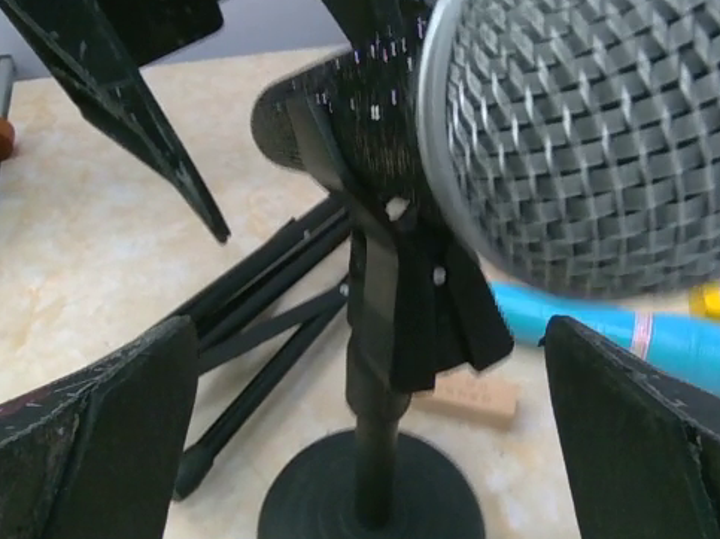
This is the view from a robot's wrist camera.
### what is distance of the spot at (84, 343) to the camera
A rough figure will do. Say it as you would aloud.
four hundred thirteen millimetres

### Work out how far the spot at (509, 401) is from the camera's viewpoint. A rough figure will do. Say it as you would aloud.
three hundred sixty-four millimetres

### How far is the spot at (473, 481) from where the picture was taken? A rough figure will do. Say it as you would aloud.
three hundred forty-two millimetres

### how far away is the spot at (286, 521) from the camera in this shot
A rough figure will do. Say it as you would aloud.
three hundred eleven millimetres

